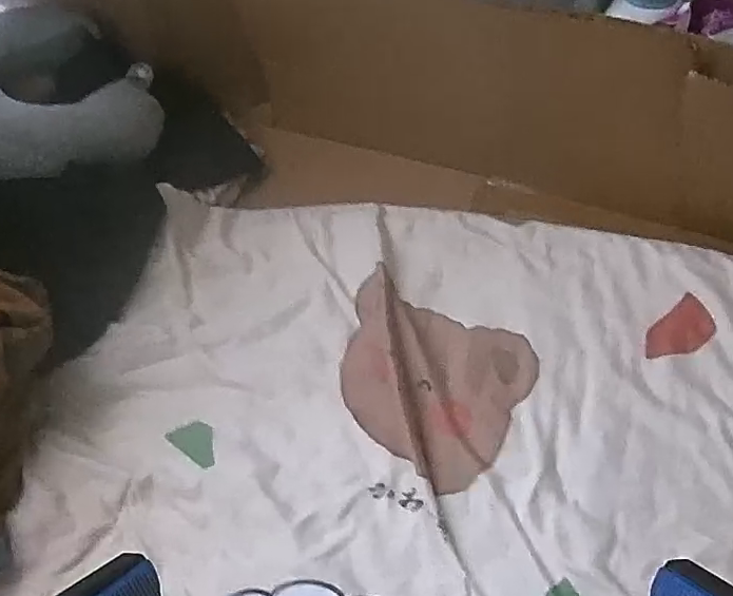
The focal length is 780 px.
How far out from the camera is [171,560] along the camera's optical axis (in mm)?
620

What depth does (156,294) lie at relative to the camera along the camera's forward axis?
0.793m

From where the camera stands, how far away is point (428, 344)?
70.6cm

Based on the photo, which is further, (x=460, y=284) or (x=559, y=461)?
(x=460, y=284)

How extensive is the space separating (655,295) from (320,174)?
407 millimetres

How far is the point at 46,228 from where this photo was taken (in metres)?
0.788

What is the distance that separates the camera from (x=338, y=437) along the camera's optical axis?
664 millimetres

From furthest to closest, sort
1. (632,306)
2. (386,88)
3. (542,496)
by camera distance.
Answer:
(386,88)
(632,306)
(542,496)

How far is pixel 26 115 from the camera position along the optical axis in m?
0.776

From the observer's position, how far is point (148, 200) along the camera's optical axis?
83.4 cm

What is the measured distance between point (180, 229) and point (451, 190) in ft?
0.962

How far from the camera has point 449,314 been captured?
28.51 inches

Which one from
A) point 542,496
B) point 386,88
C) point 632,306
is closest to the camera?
point 542,496

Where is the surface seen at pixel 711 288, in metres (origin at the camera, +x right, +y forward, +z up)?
(0.313, 0.682, 0.014)

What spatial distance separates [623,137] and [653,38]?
0.122 meters

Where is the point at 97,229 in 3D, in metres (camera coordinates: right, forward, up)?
(-0.279, 0.797, 0.075)

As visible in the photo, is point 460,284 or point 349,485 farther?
point 460,284

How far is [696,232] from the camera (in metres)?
0.763

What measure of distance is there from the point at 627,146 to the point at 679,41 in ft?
0.454

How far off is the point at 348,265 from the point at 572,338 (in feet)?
0.753

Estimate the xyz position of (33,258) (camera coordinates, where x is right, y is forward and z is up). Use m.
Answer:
(-0.346, 0.780, 0.047)

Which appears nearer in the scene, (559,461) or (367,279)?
(559,461)

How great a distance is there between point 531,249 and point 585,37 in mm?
211
